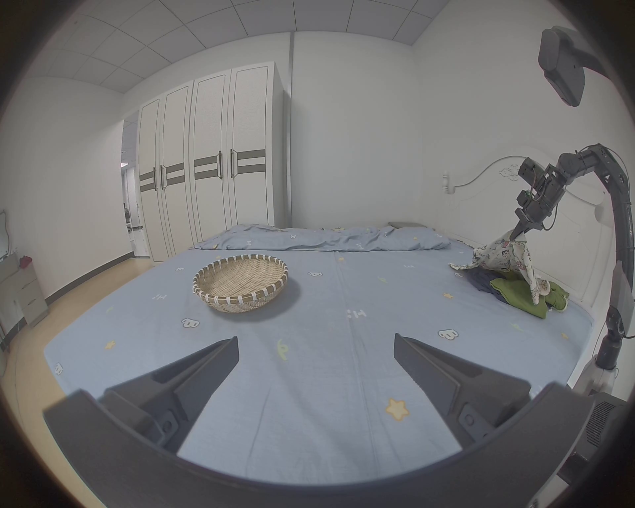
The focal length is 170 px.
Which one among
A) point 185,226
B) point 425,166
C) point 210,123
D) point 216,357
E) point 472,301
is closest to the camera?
point 216,357

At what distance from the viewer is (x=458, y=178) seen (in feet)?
3.594

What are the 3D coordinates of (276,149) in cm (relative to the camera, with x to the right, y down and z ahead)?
(-36.3, -92.6, 135.4)

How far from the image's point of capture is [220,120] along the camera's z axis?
1102 mm

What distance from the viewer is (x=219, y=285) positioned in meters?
0.496

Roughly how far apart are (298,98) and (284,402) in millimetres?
2302

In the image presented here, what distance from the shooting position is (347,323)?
378 millimetres

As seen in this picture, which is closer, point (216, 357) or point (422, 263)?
point (216, 357)

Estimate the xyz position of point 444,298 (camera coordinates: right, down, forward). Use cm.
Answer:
(39.8, 13.8, 45.1)

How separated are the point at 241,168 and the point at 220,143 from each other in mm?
312

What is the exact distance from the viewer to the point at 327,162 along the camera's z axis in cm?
172.4

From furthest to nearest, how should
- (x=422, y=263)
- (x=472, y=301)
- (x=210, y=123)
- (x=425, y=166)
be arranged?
(x=425, y=166)
(x=210, y=123)
(x=422, y=263)
(x=472, y=301)

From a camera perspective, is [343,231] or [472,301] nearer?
[472,301]

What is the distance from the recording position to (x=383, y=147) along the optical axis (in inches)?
65.07

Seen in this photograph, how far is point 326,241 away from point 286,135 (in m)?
1.418

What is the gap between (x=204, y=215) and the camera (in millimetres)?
1370

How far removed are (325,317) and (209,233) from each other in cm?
149.7

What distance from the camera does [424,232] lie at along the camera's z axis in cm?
104.8

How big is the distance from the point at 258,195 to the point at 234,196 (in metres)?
0.208

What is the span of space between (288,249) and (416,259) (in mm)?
657

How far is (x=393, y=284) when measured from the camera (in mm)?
555

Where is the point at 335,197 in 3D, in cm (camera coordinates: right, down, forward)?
(20.2, -62.5, 184.8)
